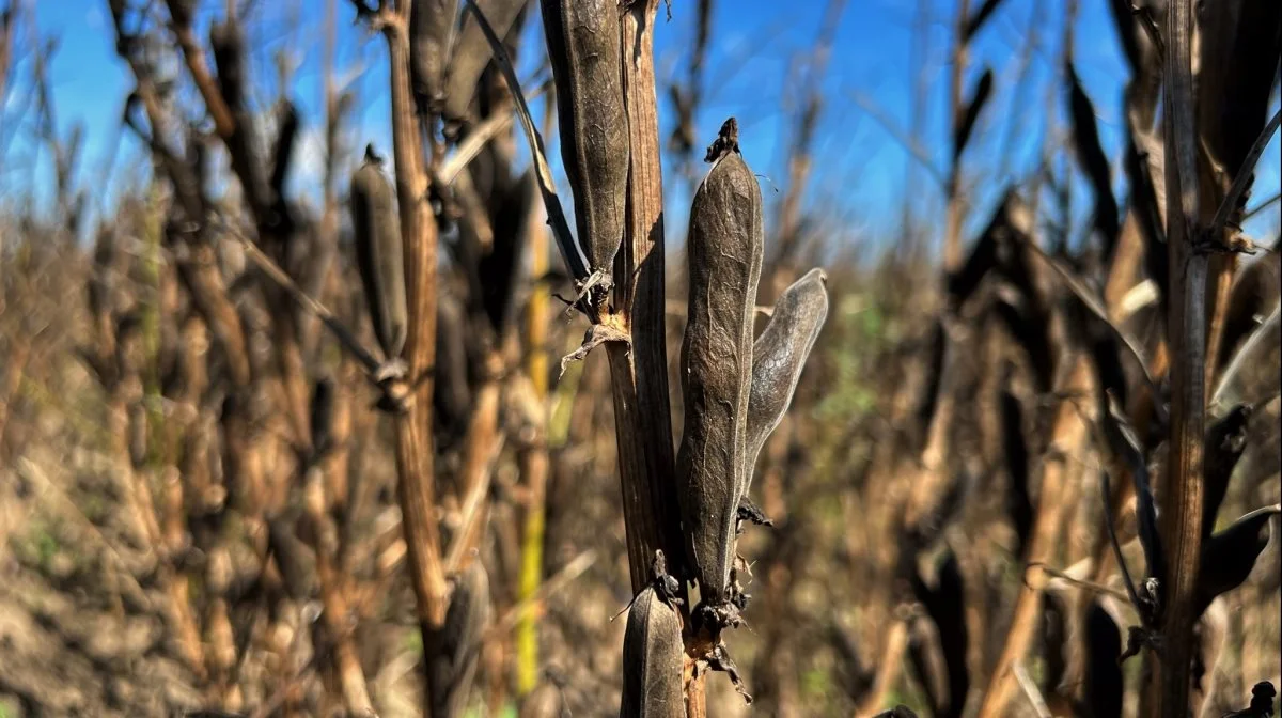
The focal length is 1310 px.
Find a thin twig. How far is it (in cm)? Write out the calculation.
Position in the image: (309, 303)
Endpoints: (232, 231), (378, 371)
Size in pixels = sqrt((378 - 232)^2 + (371 - 231)^2) = 202 px
Physical size ≈ 3.8 cm
Depth = focal length * physical size / size in pixels = 1310 * 3.8 / 202 = 24.6 cm
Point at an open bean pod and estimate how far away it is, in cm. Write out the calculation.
Position in the image: (719, 360)
Endpoints: (704, 603), (731, 118)
Size in pixels = sqrt((731 - 704)^2 + (603 - 118)^2) = 486 px
Physical size ≈ 6.9 cm
Depth = focal length * physical size / size in pixels = 1310 * 6.9 / 486 = 18.6 cm
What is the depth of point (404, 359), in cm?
25.0
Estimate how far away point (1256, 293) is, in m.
0.251
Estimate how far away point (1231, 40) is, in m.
0.215
